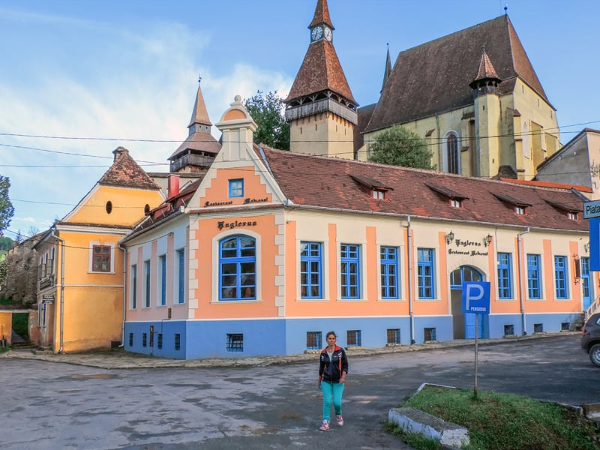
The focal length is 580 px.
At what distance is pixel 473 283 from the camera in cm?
1021

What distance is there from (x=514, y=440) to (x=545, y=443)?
58 centimetres

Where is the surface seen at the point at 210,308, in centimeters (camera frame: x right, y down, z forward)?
(-336, 313, 2180)

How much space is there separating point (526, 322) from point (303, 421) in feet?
66.5

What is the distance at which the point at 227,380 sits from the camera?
1550 centimetres

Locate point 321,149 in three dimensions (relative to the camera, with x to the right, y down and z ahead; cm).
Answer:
(205, -724, 5594)

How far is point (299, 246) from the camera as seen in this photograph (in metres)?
22.1

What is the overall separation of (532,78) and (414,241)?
39.5 m

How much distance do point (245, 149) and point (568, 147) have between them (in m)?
27.5

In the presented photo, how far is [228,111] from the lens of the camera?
23.6m

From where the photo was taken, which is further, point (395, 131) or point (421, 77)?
point (421, 77)

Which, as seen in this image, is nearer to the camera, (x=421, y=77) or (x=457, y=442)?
(x=457, y=442)

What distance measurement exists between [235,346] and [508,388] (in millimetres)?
11332

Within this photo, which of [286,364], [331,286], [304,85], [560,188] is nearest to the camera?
[286,364]

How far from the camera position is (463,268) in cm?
2656

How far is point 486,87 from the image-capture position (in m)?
50.6

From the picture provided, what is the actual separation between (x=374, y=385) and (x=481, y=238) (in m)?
15.0

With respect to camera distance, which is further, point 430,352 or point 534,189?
point 534,189

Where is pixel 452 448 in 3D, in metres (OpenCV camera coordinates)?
(2.13, 3.12, 8.12)

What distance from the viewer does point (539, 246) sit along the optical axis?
28.5m

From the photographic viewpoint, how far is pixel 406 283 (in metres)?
24.3

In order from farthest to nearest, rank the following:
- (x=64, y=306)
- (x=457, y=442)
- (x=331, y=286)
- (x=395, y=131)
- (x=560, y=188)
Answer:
(x=395, y=131) → (x=560, y=188) → (x=64, y=306) → (x=331, y=286) → (x=457, y=442)

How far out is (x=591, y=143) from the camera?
38.2m
